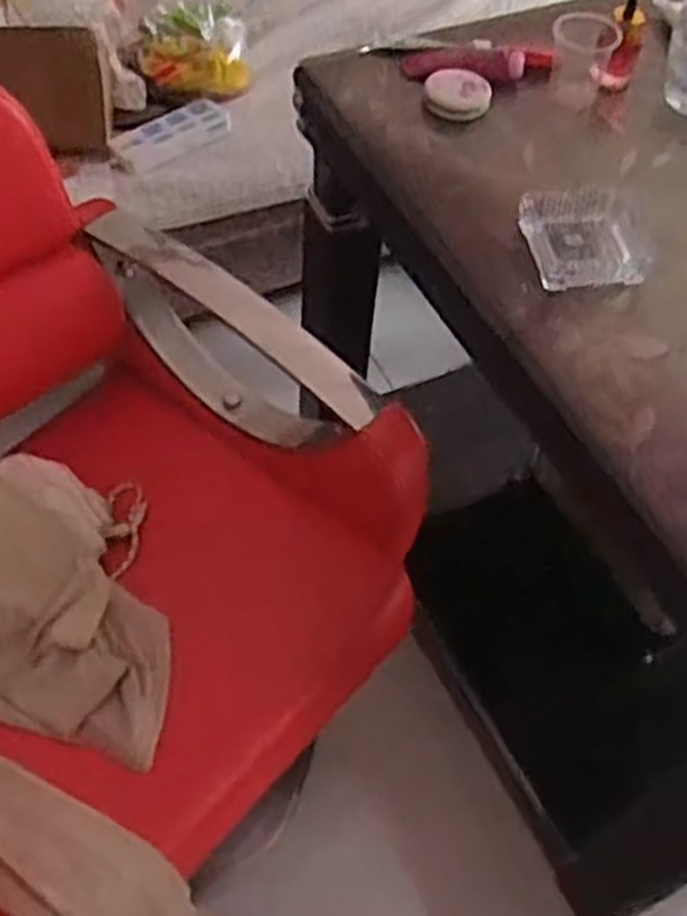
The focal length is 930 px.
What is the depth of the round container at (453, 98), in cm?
100.9
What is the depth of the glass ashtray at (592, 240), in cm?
88.4
